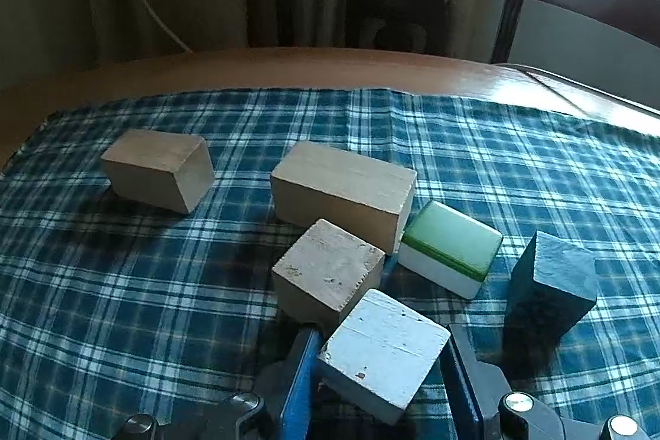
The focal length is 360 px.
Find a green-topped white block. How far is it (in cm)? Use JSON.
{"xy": [450, 247], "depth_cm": 14.7}
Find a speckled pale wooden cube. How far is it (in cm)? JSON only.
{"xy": [329, 271], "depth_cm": 12.3}
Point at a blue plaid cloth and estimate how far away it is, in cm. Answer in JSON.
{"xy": [82, 309], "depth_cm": 12.7}
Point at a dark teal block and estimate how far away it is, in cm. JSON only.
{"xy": [549, 295], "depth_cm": 12.9}
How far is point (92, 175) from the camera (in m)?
0.18
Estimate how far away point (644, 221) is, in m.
0.20
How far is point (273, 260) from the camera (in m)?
0.16
